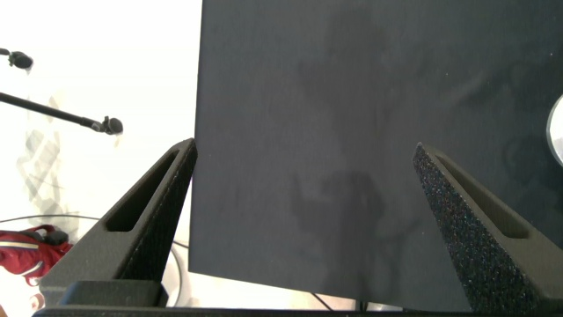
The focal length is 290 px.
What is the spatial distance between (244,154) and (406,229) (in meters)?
0.265

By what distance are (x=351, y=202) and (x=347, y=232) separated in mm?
45

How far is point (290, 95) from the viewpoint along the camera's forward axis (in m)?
0.439

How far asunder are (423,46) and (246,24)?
269 millimetres

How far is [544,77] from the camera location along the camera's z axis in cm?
36.7

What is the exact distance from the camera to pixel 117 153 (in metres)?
1.363

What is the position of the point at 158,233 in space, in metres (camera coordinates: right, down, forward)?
(-0.037, 0.023, 0.085)

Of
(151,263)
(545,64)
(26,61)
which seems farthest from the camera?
(26,61)

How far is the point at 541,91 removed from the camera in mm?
367

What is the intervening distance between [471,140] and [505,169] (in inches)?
2.23

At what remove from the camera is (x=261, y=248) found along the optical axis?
447mm

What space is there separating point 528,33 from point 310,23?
28.8 centimetres

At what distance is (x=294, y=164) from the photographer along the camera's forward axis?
438mm

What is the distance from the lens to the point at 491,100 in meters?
0.380

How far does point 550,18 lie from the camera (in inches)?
14.42

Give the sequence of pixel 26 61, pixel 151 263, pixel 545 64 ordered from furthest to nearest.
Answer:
pixel 26 61 > pixel 545 64 > pixel 151 263

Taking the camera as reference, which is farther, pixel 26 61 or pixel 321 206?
pixel 26 61

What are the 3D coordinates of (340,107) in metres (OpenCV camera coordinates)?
(0.088, -0.074, 0.423)

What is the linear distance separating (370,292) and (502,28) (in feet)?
1.330

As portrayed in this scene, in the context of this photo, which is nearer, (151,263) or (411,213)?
(151,263)

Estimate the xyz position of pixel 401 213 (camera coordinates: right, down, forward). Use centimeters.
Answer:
(17.0, 7.9, 40.4)

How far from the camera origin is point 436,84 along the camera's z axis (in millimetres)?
394
